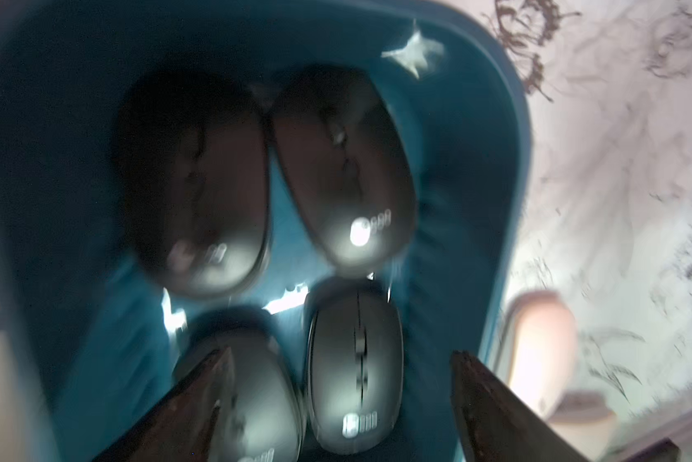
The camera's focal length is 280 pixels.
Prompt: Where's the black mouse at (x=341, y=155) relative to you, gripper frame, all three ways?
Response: Left by 0.1 inches, then up by 2.0 inches, then forward by 2.3 inches.

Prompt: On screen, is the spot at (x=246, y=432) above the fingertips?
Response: No.

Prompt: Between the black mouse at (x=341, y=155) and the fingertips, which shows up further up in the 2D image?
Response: The black mouse at (x=341, y=155).

